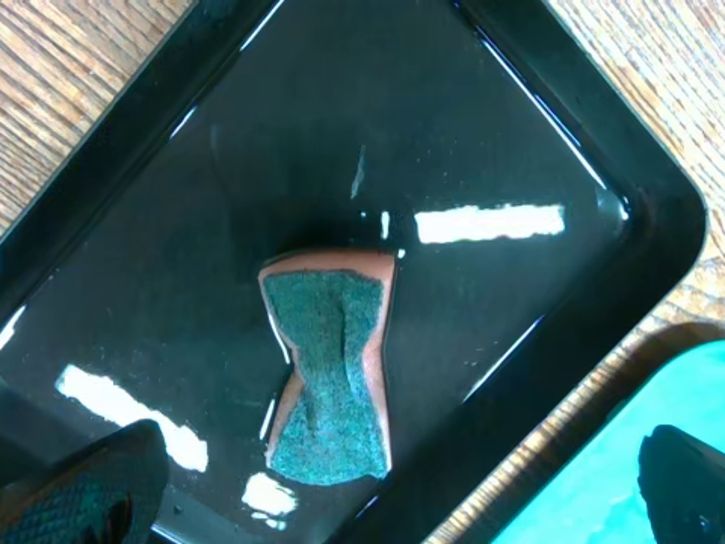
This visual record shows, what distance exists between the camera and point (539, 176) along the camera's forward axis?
0.204 m

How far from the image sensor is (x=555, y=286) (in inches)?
8.53

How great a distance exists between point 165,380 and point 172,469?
1.72 inches

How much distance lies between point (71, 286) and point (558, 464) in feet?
0.780

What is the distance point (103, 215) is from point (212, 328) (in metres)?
0.060

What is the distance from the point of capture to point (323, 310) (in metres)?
0.175

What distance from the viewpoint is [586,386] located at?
23.4 cm

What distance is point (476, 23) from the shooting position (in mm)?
187

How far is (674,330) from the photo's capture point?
231 millimetres

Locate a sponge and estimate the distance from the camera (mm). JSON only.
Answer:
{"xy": [328, 378], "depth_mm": 182}

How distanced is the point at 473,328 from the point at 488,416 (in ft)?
0.129

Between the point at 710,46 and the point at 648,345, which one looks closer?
the point at 710,46

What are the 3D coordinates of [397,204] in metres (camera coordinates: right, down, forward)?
(0.015, -0.028, 0.203)

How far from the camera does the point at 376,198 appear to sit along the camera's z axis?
0.664 feet

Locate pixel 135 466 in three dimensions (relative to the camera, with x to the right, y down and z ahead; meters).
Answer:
(-0.039, 0.034, 0.088)

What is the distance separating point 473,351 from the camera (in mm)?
222

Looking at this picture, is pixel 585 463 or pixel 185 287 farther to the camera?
pixel 585 463
